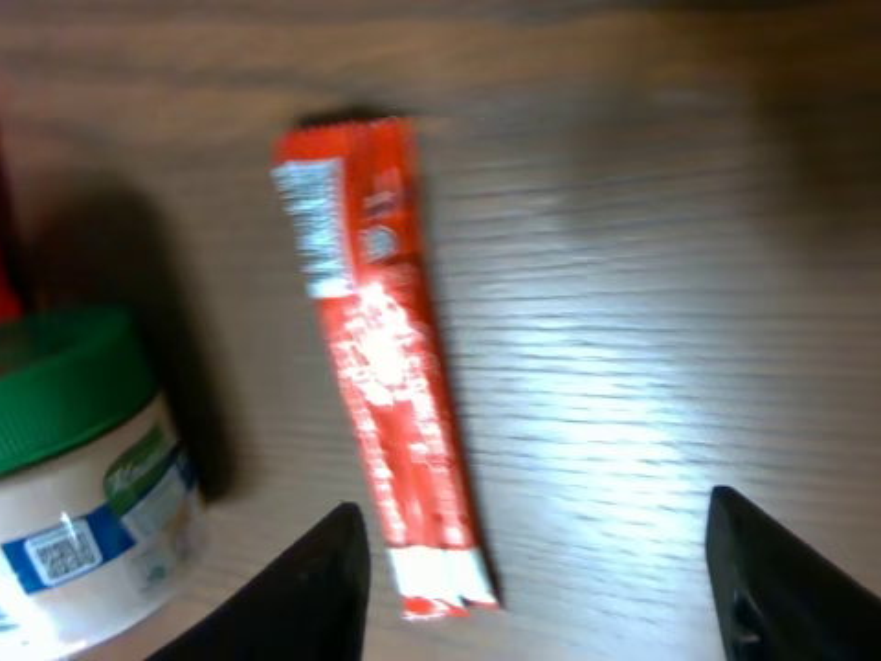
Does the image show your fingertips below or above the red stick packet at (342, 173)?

below

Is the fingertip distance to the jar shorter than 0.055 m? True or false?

false

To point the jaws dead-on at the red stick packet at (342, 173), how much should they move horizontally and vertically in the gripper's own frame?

0.042 m left, then 0.047 m up

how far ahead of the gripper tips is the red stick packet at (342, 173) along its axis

around 0.067 m

